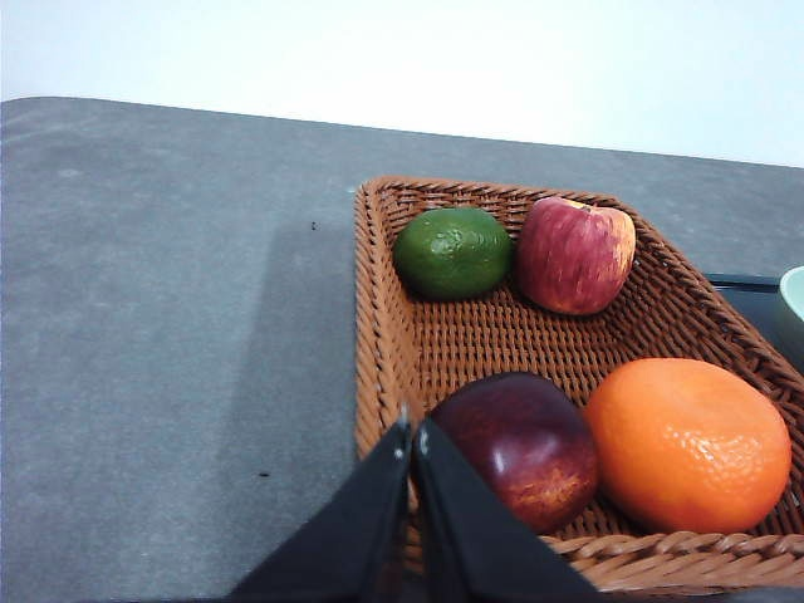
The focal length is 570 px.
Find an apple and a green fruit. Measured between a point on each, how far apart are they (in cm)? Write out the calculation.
Apple: at (575, 245), depth ≈ 33.3 cm
Green fruit: at (454, 251), depth ≈ 33.9 cm
Offset in the image plane ≈ 7.1 cm
Depth offset = 33.9 − 33.3 = 0.6 cm
Straight-line distance = √(offset in the image plane² + depth offset²) = √(7.1² + 0.6²) = 7.1 cm
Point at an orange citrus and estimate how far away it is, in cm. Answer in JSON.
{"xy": [694, 445], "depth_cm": 20.8}
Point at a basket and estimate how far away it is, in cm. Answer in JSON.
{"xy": [420, 348], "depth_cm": 32.6}
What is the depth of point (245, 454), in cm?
26.3
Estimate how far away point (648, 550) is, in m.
0.173
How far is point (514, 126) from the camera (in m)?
0.729
